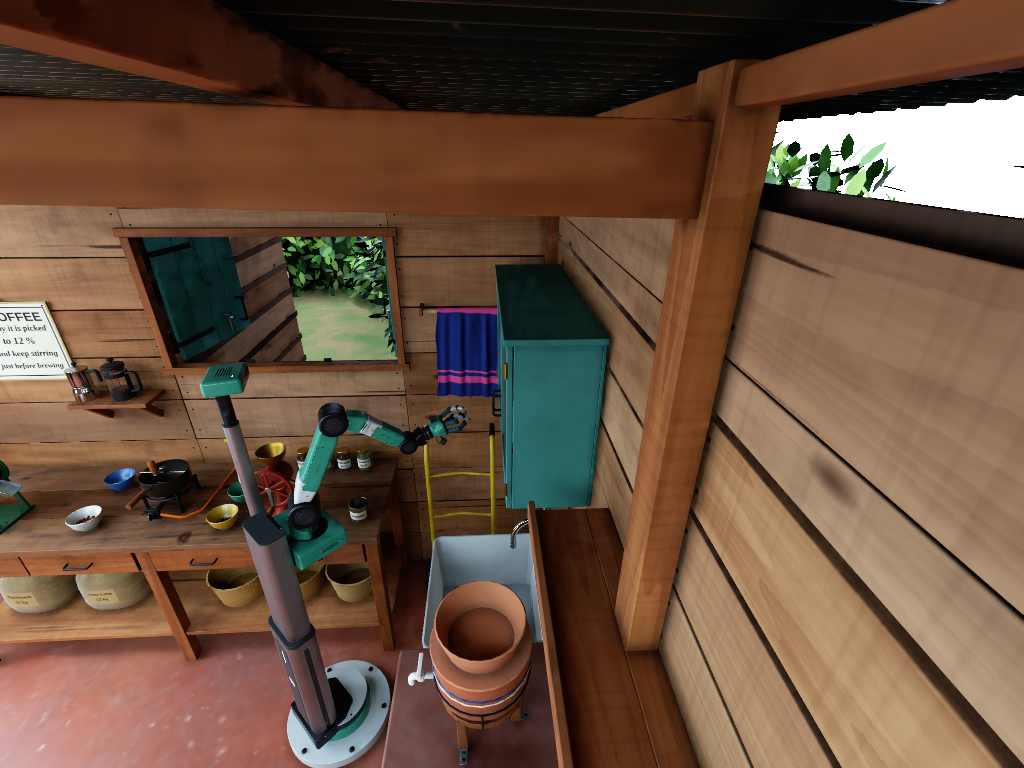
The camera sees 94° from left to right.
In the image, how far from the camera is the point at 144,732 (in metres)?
2.271

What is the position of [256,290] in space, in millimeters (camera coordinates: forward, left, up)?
(4011, 2158, 790)

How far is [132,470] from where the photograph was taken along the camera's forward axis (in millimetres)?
2584

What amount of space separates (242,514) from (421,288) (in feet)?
4.736

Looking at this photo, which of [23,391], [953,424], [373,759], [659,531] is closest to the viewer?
[953,424]

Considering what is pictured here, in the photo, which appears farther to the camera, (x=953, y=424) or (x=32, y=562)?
(x=32, y=562)

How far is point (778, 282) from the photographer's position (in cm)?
57.7

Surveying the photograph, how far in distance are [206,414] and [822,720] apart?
294.0 cm

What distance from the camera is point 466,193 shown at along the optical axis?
0.597 meters

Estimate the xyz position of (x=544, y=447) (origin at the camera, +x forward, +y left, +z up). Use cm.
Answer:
(150.4, -10.3, -20.1)

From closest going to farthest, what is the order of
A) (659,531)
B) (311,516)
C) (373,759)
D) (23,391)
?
(659,531) → (311,516) → (373,759) → (23,391)

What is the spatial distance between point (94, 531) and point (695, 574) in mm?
2748

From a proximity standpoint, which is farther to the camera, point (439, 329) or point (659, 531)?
point (439, 329)

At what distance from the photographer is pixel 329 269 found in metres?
8.734

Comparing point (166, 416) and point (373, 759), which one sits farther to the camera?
point (166, 416)

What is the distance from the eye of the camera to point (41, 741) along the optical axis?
223.4 cm

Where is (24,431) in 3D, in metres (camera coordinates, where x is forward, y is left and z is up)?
(2.611, 2.681, -0.261)

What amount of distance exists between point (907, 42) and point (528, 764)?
1727mm

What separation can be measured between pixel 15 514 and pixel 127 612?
0.742 meters

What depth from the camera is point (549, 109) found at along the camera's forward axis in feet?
5.083

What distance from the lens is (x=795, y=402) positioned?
0.549m

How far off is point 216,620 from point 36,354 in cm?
164.8

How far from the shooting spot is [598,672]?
37.75 inches
